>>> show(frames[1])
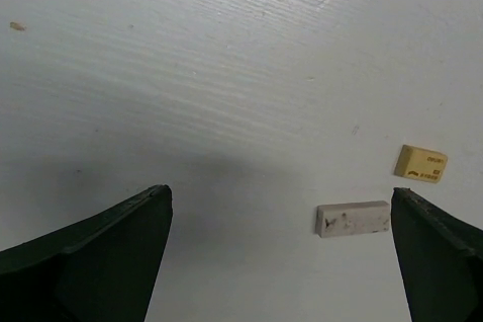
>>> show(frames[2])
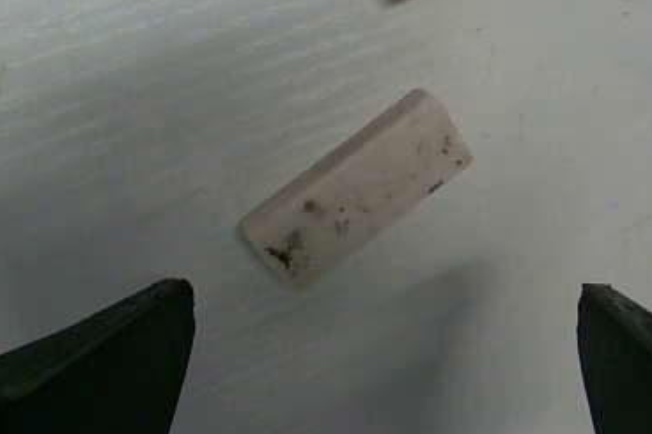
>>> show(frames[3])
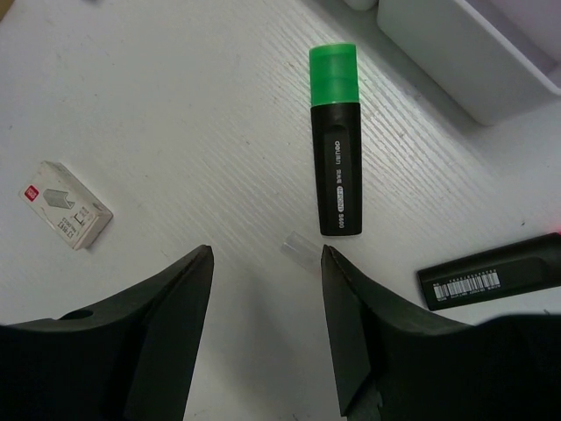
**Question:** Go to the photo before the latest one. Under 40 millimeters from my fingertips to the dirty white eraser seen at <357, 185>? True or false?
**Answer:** True.

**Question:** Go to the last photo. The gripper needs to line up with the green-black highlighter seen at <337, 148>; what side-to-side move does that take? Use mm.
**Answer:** Laterally, the green-black highlighter seen at <337, 148> lies away from the gripper tips by 37 millimeters right.

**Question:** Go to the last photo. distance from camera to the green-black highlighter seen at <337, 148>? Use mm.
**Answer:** The green-black highlighter seen at <337, 148> has a depth from the camera of 188 millimeters.

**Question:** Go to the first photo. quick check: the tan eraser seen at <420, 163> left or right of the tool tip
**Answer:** Compared with the jaws, the tan eraser seen at <420, 163> is off to the right.

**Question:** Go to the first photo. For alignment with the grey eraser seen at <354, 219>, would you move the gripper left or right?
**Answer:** To reach the grey eraser seen at <354, 219>, the hand has to go right.

